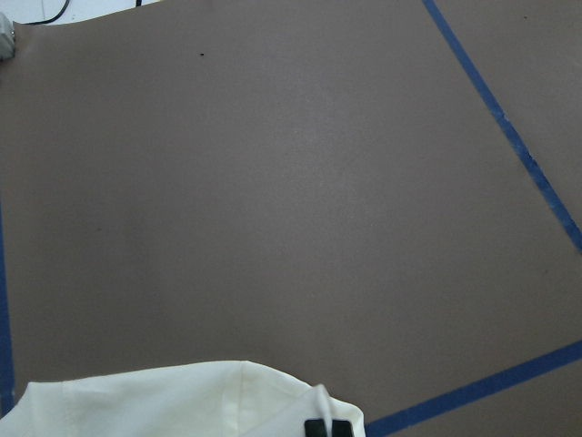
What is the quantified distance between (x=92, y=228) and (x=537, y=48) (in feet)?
1.30

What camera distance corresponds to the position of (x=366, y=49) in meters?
0.37

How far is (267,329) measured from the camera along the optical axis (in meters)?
0.28

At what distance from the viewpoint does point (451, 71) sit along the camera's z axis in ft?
1.18

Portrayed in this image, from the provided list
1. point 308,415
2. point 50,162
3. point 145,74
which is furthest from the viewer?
point 145,74

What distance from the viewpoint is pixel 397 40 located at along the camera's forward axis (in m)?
0.37

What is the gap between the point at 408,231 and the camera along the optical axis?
303 millimetres

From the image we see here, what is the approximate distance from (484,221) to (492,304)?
0.06 meters

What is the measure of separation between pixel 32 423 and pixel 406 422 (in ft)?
0.75

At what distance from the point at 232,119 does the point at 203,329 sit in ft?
0.55

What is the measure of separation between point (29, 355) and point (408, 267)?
0.26 meters

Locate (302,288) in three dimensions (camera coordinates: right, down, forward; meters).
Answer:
(0.007, 0.049, 0.288)

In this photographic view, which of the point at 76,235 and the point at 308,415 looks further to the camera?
the point at 76,235

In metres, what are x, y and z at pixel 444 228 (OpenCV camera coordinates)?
(0.110, 0.008, 0.303)

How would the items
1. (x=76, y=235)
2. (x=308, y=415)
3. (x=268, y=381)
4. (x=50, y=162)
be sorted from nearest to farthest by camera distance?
(x=308, y=415) < (x=268, y=381) < (x=76, y=235) < (x=50, y=162)

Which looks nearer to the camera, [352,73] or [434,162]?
[434,162]

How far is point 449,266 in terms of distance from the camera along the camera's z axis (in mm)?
292

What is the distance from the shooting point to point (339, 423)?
20.2 cm

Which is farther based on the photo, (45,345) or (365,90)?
(365,90)

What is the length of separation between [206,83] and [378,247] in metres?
0.20

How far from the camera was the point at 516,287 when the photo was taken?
0.28 meters

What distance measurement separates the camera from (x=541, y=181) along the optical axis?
316mm

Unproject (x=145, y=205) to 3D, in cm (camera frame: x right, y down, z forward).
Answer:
(-10.9, -0.9, 31.5)
